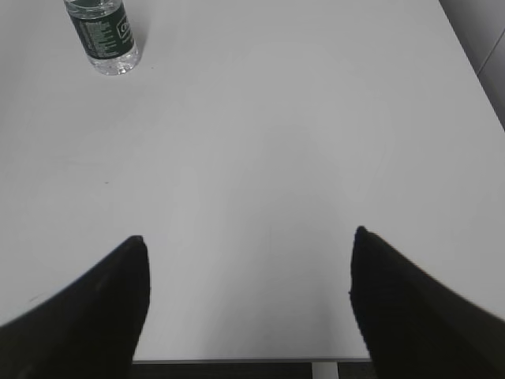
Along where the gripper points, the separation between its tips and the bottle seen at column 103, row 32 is 364 millimeters.
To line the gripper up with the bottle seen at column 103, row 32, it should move 156 millimeters left and 38 millimeters up.
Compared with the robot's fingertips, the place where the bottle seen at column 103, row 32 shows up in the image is higher.
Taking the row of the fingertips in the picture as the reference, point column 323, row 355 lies below it.
